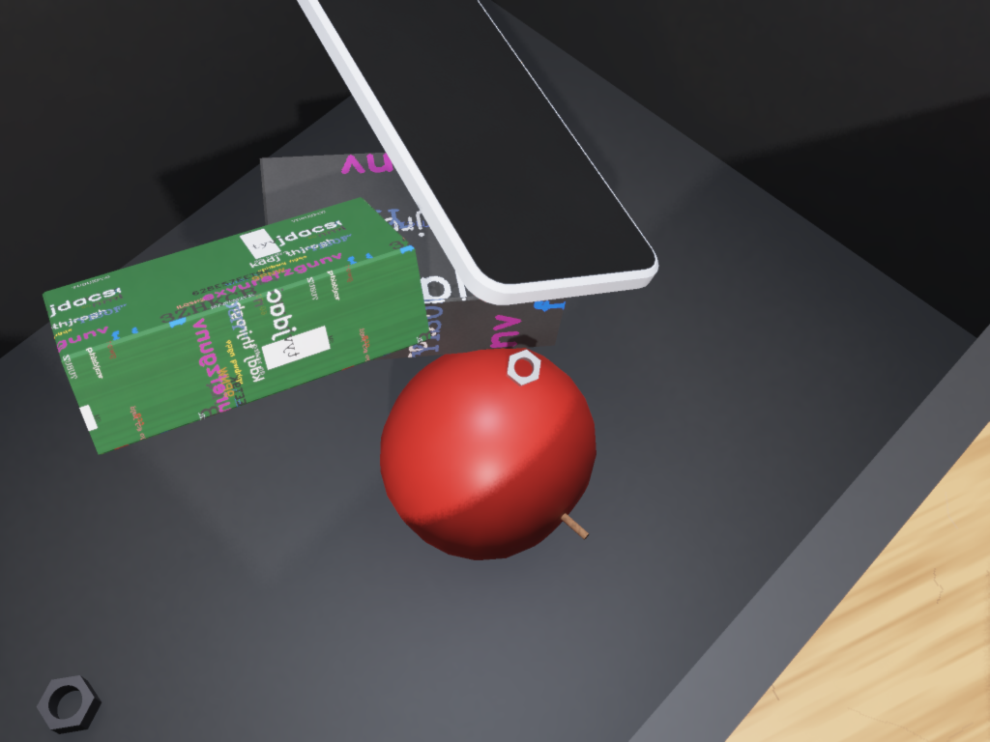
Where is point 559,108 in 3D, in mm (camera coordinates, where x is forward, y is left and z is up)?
(492, -28, 116)

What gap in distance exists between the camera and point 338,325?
291mm

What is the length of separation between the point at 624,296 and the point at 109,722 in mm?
244

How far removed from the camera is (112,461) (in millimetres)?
411

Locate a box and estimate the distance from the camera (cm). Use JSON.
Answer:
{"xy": [236, 321], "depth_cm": 27.7}

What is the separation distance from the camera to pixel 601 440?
41.6 centimetres

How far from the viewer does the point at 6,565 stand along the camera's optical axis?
0.39m

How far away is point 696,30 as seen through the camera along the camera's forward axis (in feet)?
1.43

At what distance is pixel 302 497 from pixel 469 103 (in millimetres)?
152

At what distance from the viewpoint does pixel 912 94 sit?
0.38 metres

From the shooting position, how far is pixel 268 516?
1.317ft

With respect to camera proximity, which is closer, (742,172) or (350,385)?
(350,385)

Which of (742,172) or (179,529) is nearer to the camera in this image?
(179,529)

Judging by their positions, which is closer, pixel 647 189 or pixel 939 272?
pixel 939 272

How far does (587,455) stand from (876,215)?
0.540 ft

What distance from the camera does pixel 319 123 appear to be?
48.7 cm

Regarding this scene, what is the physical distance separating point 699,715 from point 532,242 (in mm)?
166

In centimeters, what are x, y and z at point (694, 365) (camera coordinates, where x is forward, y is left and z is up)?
(43.1, -7.7, 0.2)
